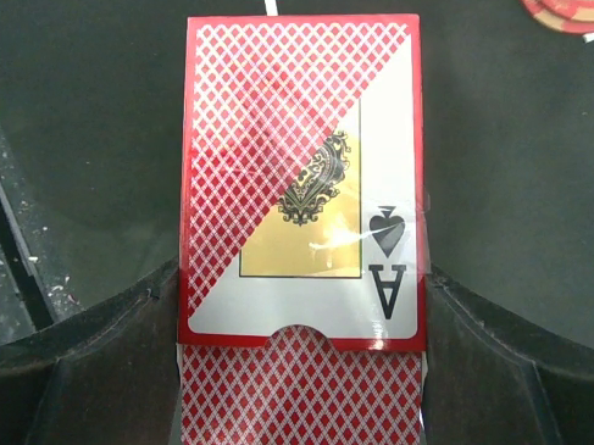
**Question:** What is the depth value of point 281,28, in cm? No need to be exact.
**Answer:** 13cm

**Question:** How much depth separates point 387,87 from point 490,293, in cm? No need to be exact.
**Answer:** 4cm

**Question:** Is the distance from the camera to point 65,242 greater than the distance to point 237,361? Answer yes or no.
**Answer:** yes

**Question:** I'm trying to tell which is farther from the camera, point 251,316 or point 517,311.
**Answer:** point 517,311

